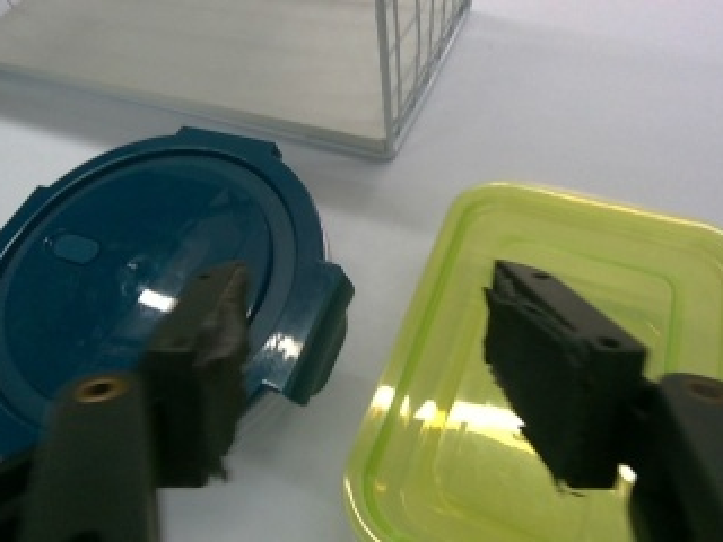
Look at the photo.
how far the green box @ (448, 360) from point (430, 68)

approximately 19.4 cm

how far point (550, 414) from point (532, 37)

approximately 32.3 cm

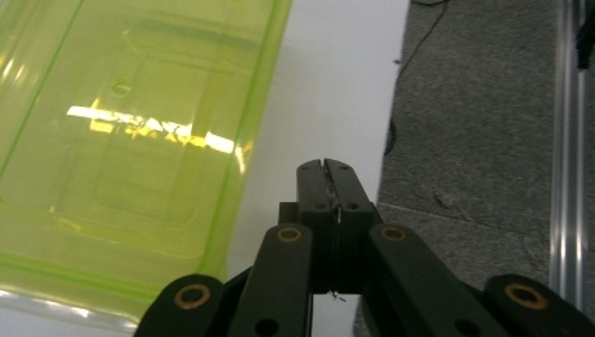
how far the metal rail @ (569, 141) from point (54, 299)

approximately 120.5 cm

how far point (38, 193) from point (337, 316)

approximately 16.2 cm

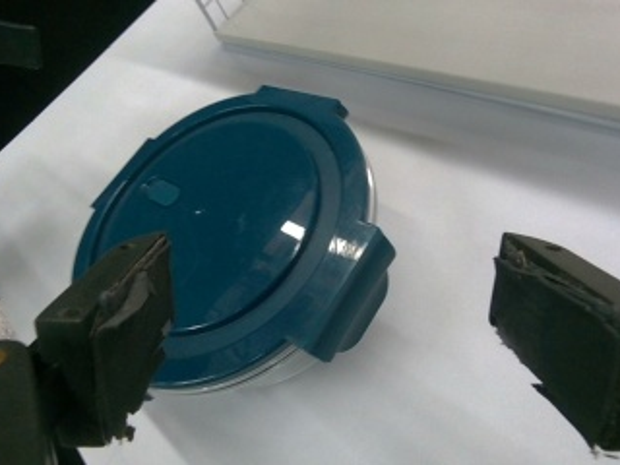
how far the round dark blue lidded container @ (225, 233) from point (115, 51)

approximately 40.8 cm

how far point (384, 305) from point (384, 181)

approximately 7.6 cm

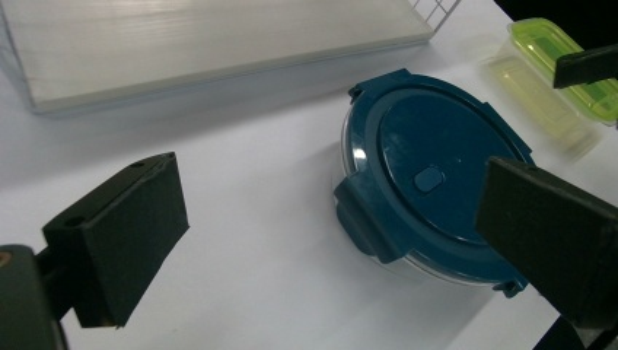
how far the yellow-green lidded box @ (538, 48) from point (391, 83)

approximately 27.3 cm

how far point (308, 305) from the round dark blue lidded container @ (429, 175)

approximately 10.9 cm

